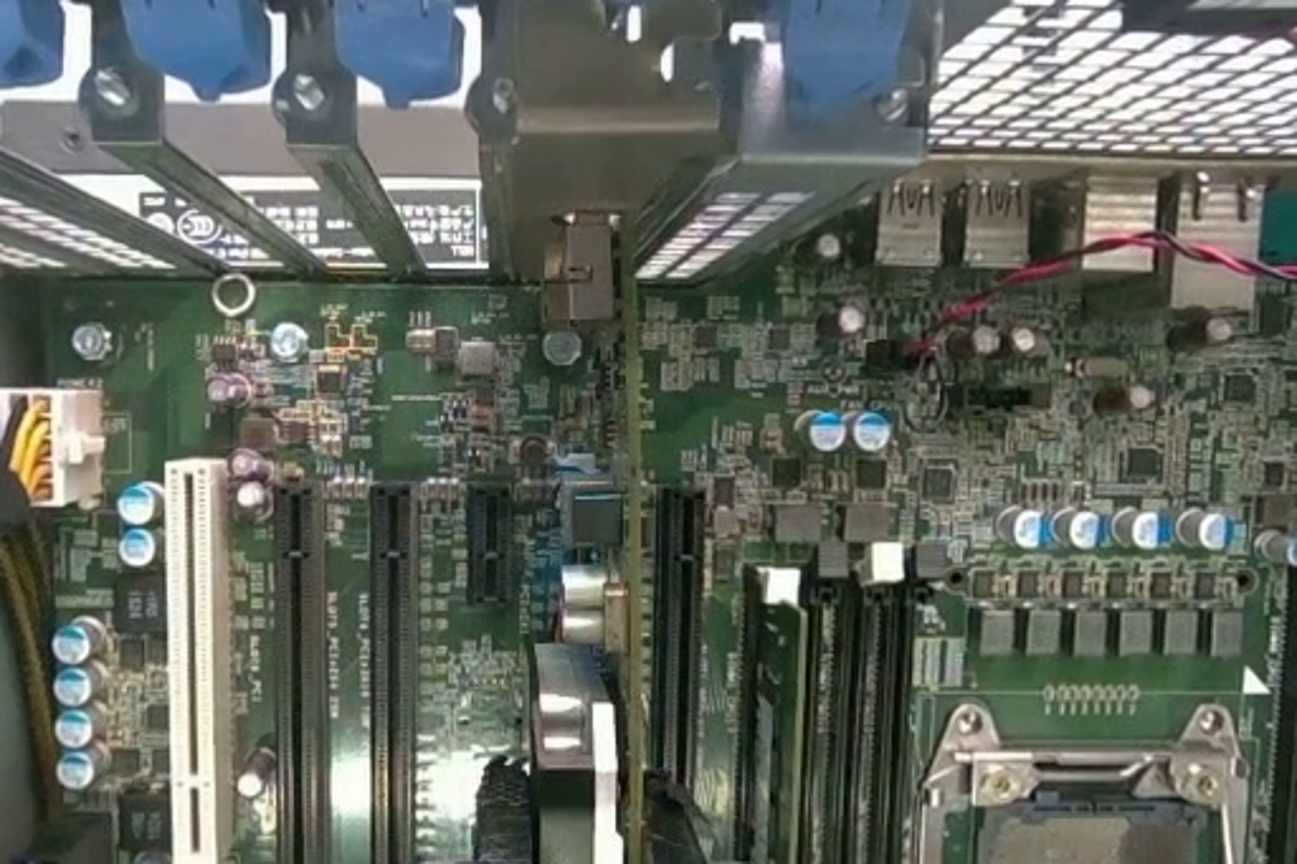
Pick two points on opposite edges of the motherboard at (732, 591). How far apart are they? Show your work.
Real span ≈ 27.4 cm
Edges: (55, 520), (1282, 650)
Span in the image = √((1282 − 55)² + (650 − 520)²) = 1234 px
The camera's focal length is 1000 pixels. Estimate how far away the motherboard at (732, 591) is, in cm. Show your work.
Distance from the camera = focal length × real span / span in the image = 1000 × 27.4 / 1234 = 22.2 cm
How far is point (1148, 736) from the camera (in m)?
0.224
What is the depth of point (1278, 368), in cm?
21.8
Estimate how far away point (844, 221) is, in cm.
20.4
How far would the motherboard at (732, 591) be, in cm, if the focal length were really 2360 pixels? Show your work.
Distance from the camera = focal length × real span / span in the image = 2360 × 27.4 / 1234 = 52.4 cm
